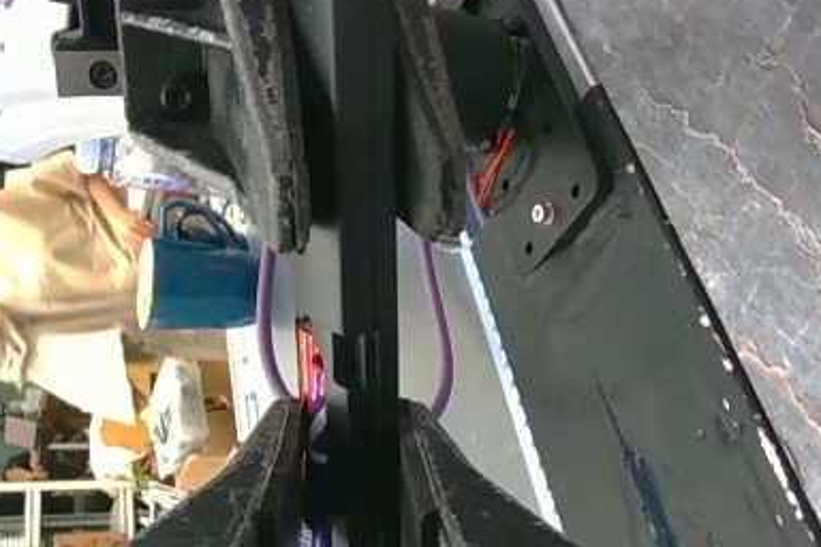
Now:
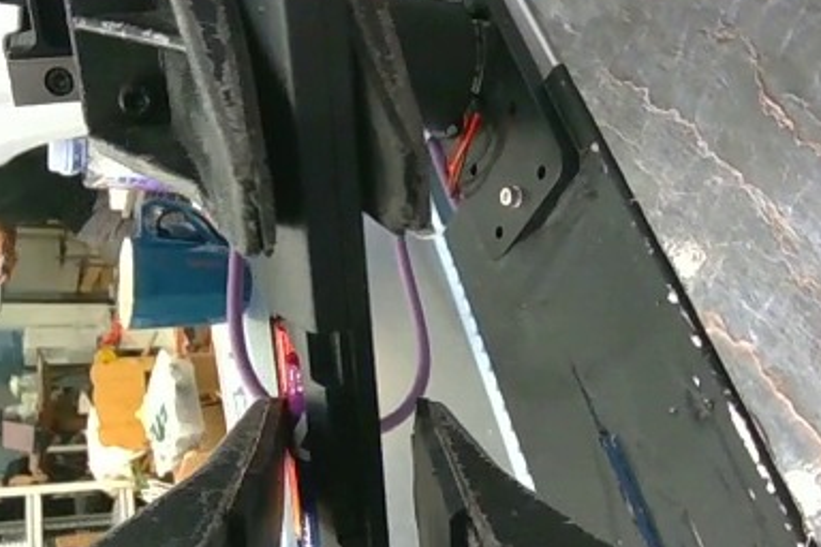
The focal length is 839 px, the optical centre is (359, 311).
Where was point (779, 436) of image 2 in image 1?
[809, 463]
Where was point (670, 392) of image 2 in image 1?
[698, 414]
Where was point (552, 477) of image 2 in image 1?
[573, 495]
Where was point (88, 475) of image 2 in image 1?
[89, 474]
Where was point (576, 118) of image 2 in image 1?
[612, 139]
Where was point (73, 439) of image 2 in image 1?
[75, 437]
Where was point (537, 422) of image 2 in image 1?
[560, 439]
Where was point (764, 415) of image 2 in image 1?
[795, 442]
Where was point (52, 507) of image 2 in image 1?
[51, 504]
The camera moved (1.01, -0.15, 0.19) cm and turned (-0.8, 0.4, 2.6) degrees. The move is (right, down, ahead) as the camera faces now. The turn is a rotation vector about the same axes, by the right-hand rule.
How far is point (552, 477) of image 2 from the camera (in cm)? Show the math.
Match in image 1: (573, 495)
Lens distortion: small
Without the rotation = (573, 495) rotated by (0.8, -0.4, -2.6) degrees = (574, 473)
Disparity in x = 574 − 552 = 22 px
Pixels from centre = 574 − 359 = 215 px
Depth = (focal length × move right − pixels from centre × move ahead) / disparity = (839 × 1.01 − 215 × 0.19) / 22 = (847.39 − 40.85) / 22 = 806.54 / 22 = 36.7 cm
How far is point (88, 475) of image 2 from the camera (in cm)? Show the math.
Match in image 1: (89, 474)
Lens distortion: small
Without the rotation = (89, 474) rotated by (0.8, -0.4, -2.6) degrees = (91, 474)
Disparity in x = 91 − 88 = 3 px, too small to triangulate
Depth by eye ≈ 476.7 cm
